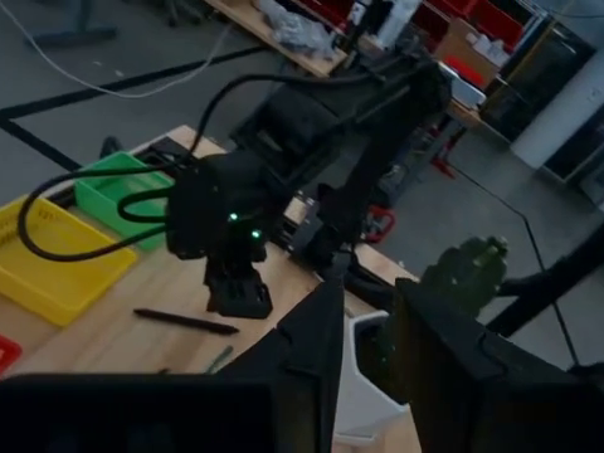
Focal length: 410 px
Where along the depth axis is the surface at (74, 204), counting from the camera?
63 cm
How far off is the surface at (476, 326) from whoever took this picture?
7 cm
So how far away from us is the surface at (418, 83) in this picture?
49 cm
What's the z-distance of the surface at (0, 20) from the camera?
247 cm
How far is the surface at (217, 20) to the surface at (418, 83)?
460 cm
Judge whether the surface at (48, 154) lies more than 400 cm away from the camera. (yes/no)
no
